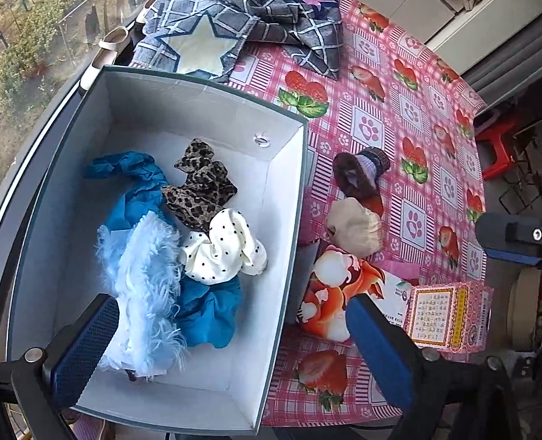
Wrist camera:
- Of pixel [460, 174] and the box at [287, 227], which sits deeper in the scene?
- Pixel [460, 174].
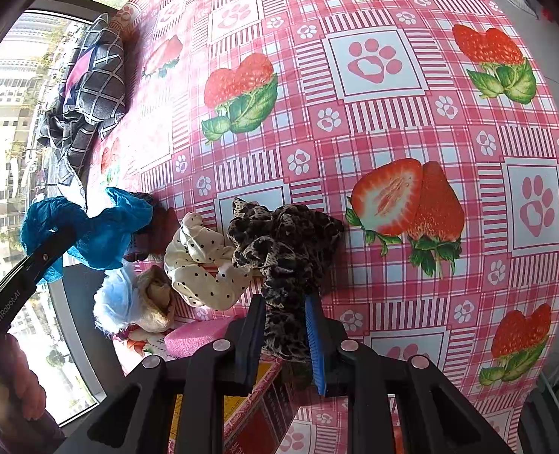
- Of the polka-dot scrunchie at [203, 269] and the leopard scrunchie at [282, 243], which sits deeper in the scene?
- The polka-dot scrunchie.
